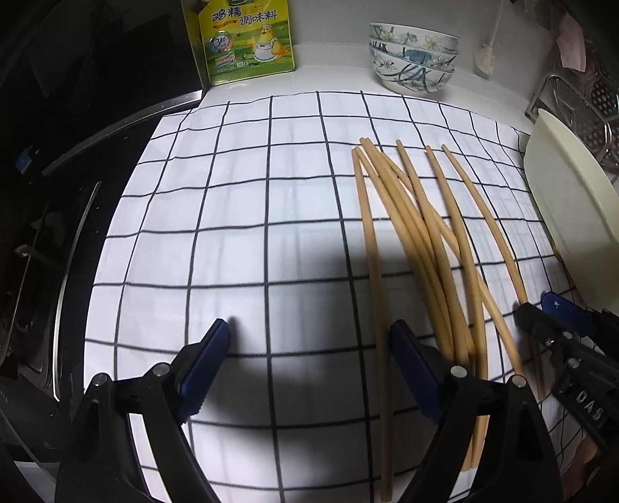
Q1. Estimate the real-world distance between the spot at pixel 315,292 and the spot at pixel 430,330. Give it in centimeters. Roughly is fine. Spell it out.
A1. Seven centimetres.

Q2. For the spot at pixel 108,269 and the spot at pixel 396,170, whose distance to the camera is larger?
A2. The spot at pixel 396,170.

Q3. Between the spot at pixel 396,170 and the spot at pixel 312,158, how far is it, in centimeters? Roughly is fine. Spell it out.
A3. Seven centimetres.

